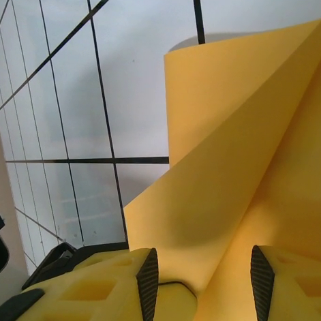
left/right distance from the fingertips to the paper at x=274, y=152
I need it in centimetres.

right 2.5 cm

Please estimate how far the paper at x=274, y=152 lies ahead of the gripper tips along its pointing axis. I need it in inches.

about 0.8 in

